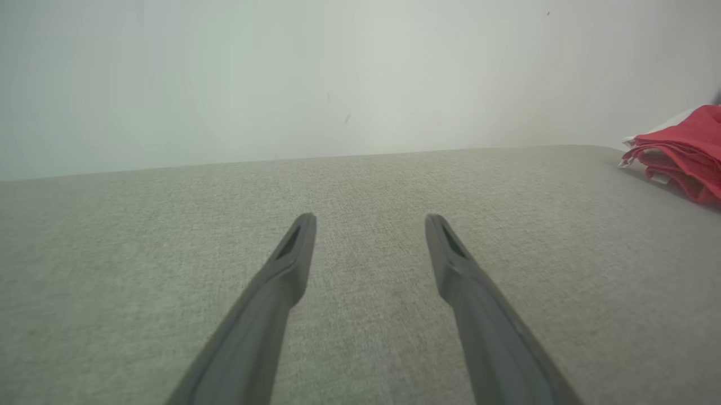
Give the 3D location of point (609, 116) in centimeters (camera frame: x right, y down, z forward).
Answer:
(64.8, -20.1, 69.5)

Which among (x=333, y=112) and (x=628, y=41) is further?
(x=628, y=41)

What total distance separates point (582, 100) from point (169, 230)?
2.740ft

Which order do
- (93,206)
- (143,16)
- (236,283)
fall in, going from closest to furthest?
1. (236,283)
2. (93,206)
3. (143,16)

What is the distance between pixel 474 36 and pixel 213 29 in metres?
0.418

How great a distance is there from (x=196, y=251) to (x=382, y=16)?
0.423 metres

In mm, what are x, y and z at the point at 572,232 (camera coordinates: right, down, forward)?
(145, 27, 185)

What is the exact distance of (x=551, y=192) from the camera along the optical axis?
0.240m

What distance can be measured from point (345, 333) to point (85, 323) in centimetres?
10.6

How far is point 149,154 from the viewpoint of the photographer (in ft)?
1.322

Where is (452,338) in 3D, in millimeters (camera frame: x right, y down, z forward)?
(39, 61, 114)

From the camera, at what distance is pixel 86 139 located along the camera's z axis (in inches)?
14.47

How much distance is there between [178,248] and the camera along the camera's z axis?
15.0 centimetres

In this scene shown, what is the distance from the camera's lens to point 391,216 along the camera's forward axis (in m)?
0.191

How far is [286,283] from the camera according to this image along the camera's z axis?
0.080 m

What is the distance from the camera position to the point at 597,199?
23.2 cm

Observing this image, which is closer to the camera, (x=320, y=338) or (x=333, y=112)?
(x=320, y=338)

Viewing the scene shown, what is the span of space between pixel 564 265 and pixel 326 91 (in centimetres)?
39.3

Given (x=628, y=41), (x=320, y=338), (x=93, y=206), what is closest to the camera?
(x=320, y=338)

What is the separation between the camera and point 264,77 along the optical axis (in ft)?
1.332

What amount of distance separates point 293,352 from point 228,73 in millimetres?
400

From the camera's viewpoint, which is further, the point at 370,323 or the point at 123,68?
the point at 123,68

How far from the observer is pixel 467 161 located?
30.5 centimetres
